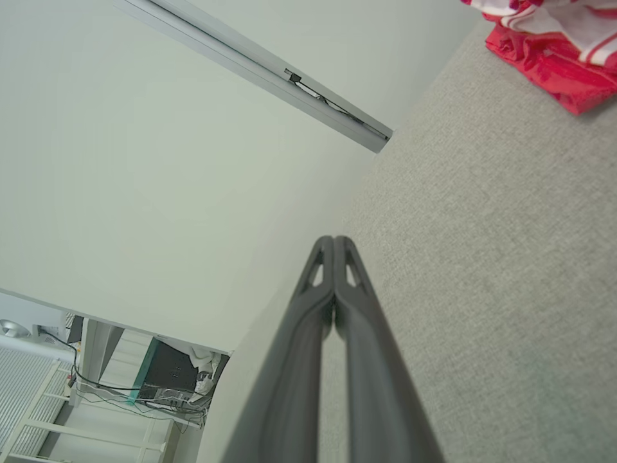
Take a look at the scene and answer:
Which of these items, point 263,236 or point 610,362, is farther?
point 263,236

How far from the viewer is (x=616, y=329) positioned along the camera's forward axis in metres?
0.111

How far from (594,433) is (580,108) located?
0.147m

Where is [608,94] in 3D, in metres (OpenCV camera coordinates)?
(0.146, -0.067, 0.136)

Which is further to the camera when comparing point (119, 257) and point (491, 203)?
point (119, 257)

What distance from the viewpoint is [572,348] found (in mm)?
122

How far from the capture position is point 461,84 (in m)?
0.282

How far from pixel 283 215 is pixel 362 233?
523 millimetres

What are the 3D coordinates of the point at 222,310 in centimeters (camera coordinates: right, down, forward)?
(-30.1, 27.7, 113.5)

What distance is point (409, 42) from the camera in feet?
1.852

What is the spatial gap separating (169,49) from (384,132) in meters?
0.455

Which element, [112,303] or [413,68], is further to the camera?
[112,303]

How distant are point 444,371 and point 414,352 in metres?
0.027

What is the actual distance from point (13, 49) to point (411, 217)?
823 millimetres

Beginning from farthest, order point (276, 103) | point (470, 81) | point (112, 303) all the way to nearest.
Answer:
point (112, 303) → point (276, 103) → point (470, 81)

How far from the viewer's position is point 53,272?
1024mm

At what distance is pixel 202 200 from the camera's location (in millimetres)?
829

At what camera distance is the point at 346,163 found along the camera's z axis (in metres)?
0.732

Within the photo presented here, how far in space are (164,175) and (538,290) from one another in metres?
0.809

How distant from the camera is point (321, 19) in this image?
557mm

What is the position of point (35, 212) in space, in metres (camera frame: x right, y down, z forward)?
(-0.725, -0.051, 0.876)

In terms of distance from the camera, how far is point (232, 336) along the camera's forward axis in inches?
48.75

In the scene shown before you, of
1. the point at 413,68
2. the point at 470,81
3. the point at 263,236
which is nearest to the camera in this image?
the point at 470,81
